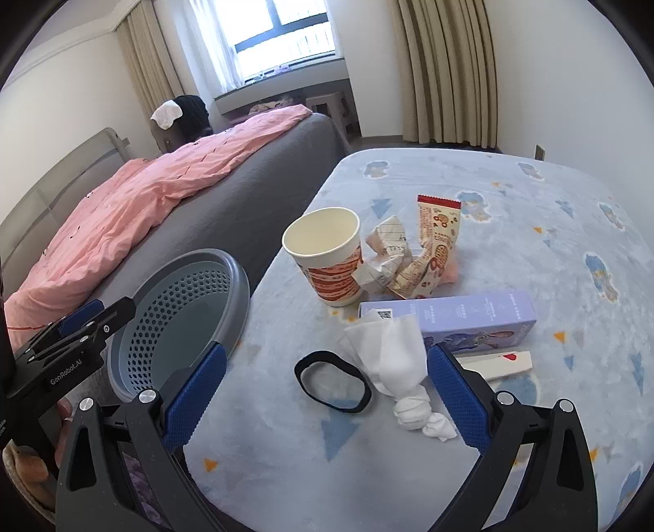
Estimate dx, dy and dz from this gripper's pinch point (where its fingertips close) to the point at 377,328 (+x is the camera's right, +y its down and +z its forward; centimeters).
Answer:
(3.2, 0.0, 3.7)

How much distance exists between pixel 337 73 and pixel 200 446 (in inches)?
89.38

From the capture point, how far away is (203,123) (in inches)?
61.78

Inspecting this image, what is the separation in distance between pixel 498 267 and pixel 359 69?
1866 mm

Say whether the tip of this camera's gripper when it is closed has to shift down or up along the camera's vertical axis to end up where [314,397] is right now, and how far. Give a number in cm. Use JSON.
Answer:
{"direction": "down", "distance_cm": 6.8}

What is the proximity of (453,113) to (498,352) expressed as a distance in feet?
5.830

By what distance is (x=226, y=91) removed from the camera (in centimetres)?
198.7

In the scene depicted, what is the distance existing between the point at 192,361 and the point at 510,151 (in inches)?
72.69

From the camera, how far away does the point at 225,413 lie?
0.198m

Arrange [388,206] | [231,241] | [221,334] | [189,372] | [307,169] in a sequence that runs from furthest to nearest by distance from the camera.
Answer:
[307,169] → [231,241] → [388,206] → [221,334] → [189,372]

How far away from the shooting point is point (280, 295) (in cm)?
28.9

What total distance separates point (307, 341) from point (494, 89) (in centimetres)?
188.1

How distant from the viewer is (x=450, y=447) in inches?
5.55

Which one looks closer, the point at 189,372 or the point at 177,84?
the point at 189,372

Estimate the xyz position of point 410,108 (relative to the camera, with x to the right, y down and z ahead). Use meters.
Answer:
(0.580, -1.151, 1.401)

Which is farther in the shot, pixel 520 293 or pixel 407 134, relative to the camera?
pixel 407 134

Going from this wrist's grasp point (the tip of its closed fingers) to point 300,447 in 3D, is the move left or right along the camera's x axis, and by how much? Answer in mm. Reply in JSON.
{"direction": "left", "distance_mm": 23}

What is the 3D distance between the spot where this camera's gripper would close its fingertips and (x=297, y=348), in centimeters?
11.6

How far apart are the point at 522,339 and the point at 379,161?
1.465 ft

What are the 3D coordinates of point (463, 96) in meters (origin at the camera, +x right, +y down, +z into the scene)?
(0.920, -1.202, 1.192)

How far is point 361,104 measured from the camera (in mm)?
1597

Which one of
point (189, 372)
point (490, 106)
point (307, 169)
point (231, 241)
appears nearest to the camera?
point (189, 372)

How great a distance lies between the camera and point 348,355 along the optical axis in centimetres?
22.0

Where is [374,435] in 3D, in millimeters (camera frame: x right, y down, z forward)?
(36, 125, 165)

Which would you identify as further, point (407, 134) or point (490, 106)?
point (407, 134)

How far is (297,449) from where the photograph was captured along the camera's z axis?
0.548 feet

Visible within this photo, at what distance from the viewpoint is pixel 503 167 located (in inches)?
15.43
